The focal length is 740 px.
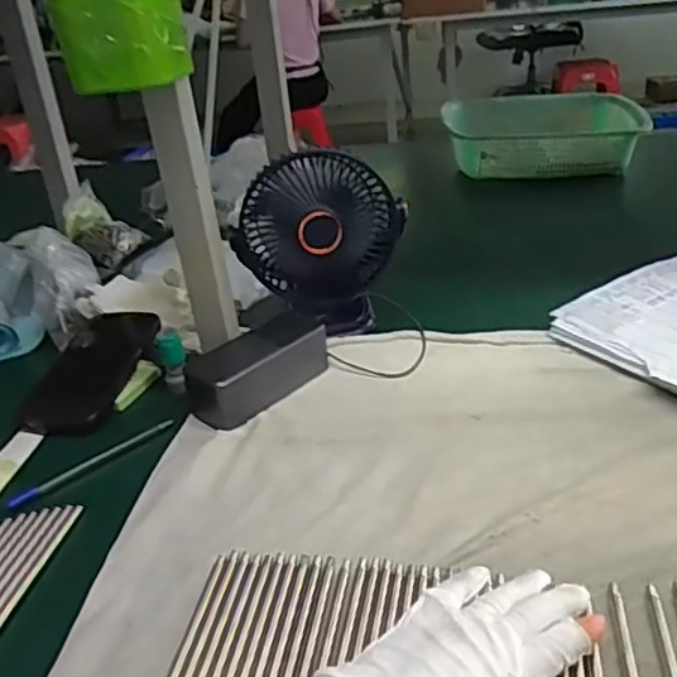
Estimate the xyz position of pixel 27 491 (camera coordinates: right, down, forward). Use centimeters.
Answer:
(-24.6, 12.1, 59.1)

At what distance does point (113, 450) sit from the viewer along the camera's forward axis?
631 millimetres

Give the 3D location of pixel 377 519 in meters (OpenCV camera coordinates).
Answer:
(0.027, 0.127, 0.517)

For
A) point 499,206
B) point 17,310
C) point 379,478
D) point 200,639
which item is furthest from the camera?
point 499,206

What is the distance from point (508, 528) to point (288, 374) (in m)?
0.26

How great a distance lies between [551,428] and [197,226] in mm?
334

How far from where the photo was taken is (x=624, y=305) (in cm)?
71.8

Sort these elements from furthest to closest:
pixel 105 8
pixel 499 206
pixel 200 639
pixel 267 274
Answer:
pixel 499 206 → pixel 267 274 → pixel 105 8 → pixel 200 639

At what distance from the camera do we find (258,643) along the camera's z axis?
0.43 metres

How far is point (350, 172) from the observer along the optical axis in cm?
73.4

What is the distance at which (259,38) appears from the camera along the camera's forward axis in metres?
0.88

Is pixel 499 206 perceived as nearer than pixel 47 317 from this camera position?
No

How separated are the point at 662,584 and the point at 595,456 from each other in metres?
0.12

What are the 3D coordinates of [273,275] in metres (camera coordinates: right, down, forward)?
(-0.064, -0.061, 0.725)

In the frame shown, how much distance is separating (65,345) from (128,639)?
407 millimetres

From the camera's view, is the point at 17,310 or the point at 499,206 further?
the point at 499,206

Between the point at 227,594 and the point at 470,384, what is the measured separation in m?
0.29

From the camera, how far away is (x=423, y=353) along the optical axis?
713 mm

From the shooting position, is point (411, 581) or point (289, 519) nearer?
point (411, 581)

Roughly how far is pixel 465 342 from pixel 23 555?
426mm

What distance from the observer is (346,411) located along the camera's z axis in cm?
62.8

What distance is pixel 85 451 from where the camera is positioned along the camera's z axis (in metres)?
0.64

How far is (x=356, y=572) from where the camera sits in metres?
0.47
